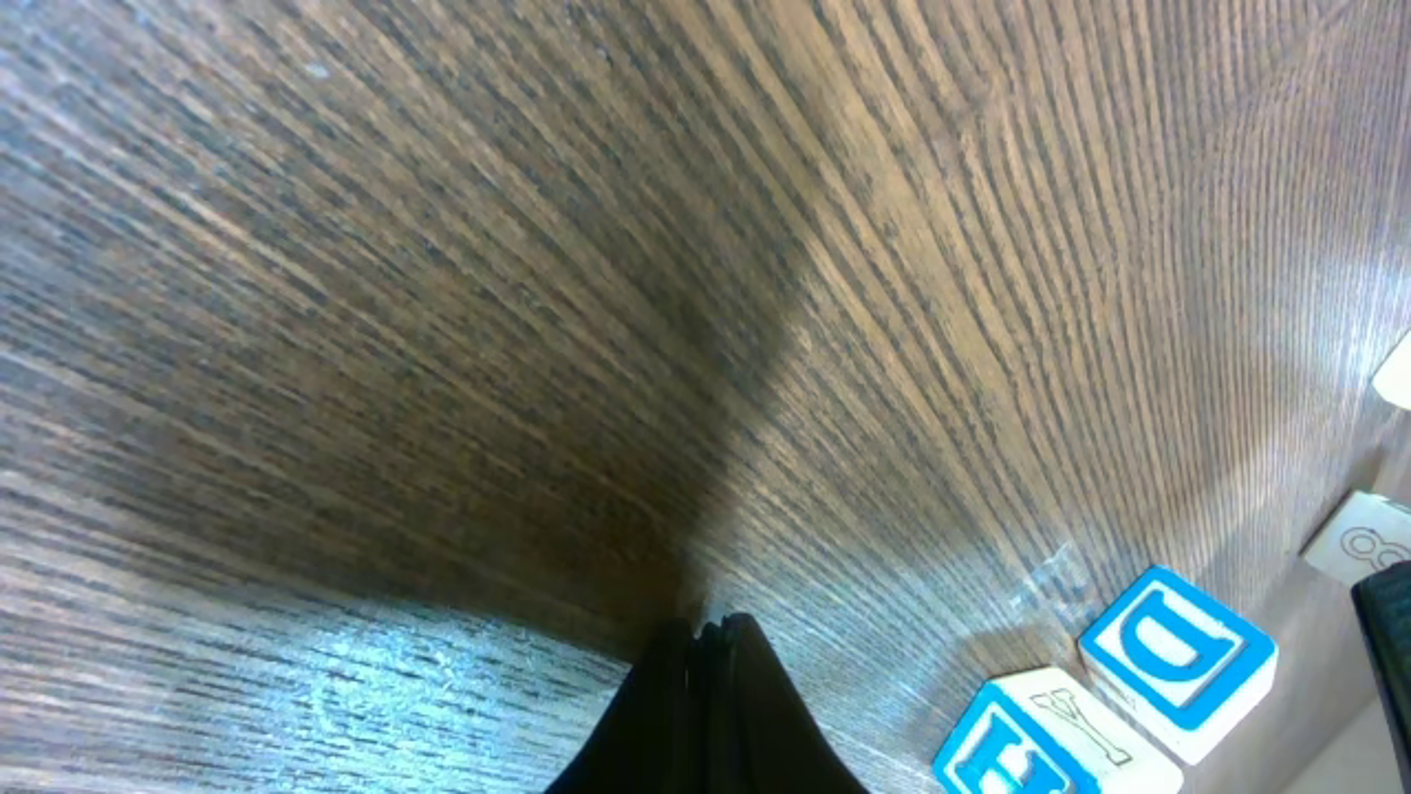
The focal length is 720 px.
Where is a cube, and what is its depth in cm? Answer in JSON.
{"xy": [1178, 658], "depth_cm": 16.5}
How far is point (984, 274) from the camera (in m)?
0.093
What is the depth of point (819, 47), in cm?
6.6
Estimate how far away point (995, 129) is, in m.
0.081
